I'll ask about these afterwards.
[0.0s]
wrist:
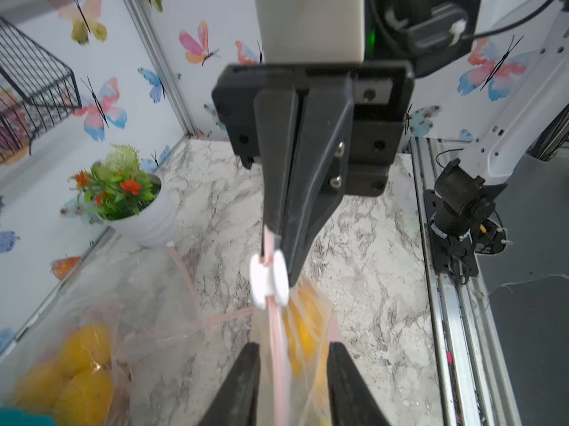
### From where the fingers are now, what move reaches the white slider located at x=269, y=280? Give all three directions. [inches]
Left: 0.3 inches, up: 1.2 inches, forward: 0.2 inches.

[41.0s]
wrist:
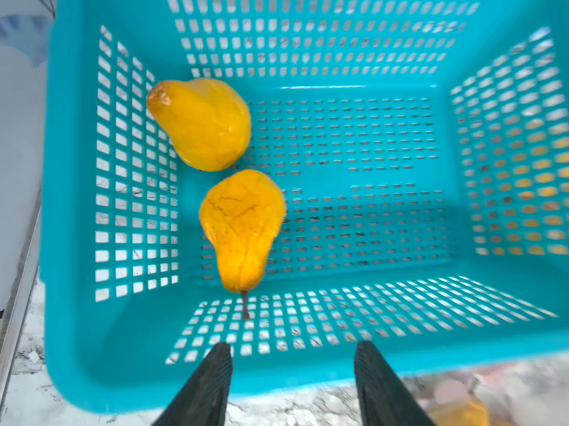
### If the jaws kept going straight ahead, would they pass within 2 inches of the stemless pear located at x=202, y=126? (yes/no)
No.

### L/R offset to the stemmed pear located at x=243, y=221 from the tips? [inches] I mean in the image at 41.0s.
Left: 1.3 inches.

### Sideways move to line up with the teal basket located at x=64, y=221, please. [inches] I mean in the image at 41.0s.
Left: 4.5 inches.

